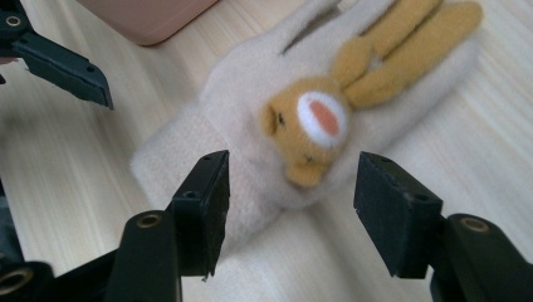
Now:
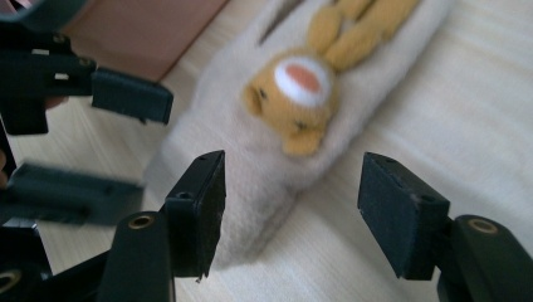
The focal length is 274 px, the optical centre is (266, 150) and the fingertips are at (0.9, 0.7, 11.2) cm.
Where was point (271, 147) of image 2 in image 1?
[273, 166]
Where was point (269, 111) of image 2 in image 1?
[283, 137]
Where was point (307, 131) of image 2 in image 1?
[313, 164]
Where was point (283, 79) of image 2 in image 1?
[305, 114]
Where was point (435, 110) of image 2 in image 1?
[424, 160]
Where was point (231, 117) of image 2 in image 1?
[241, 126]
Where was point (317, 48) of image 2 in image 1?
[341, 82]
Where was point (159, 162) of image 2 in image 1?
[153, 150]
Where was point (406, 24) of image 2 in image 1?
[427, 77]
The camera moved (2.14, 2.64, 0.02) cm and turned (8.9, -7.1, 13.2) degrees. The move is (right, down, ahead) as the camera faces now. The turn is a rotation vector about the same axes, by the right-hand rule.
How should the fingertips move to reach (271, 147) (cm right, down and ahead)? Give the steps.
Same point in image 1: (273, 166)
Lens distortion: small
Corrected for the turn = (273, 166) rotated by (-8.9, 7.1, -13.2) degrees = (316, 203)
Disparity in y = 203 - 147 = 56 px
Pixels from centre = 203 - 150 = 53 px
Depth = (focal length · move down - pixels from centre · move ahead) / disparity = (274 · 2.64 - 53 · 0.02) / 56 = (723.36 - 1.06) / 56 = 722.3 / 56 = 12.9 cm
Right of the camera = (x - centre x) · depth / focal length = (271 - 266) · 12.9 / 274 = 0.2 cm
Down from the camera = (y - centre y) · depth / focal length = (147 - 150) · 12.9 / 274 = -0.1 cm
Offset = (right, down, depth) - fingertips = (0.2, -0.1, 12.9) - (0.9, 0.7, 11.2) = (-0.7, -0.8, 1.7) cm
Between the fingers? no
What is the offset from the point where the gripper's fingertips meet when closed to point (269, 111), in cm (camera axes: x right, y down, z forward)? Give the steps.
Same point in image 1: (283, 137)
Lens distortion: small
Corrected for the turn = (283, 137) rotated by (-8.9, 7.1, -13.2) degrees = (319, 172)
Disparity in y = 172 - 111 = 61 px
Pixels from centre = 172 - 150 = 22 px
Depth = (focal length · move down - pixels from centre · move ahead) / disparity = (274 · 2.64 - 22 · 0.02) / 61 = (723.36 - 0.44) / 61 = 722.92 / 61 = 11.9 cm
Right of the camera = (x - centre x) · depth / focal length = (269 - 266) · 11.9 / 274 = 0.1 cm
Down from the camera = (y - centre y) · depth / focal length = (111 - 150) · 11.9 / 274 = -1.7 cm
Offset = (right, down, depth) - fingertips = (0.1, -1.7, 11.9) - (0.9, 0.7, 11.2) = (-0.8, -2.4, 0.7) cm
Between the fingers? no
